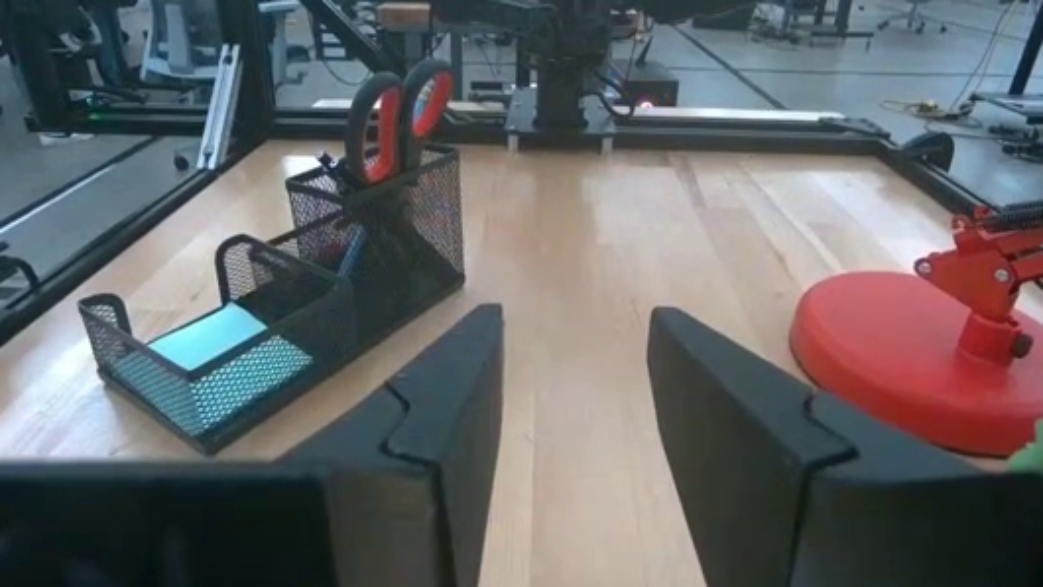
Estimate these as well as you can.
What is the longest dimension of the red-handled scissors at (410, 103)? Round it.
3in
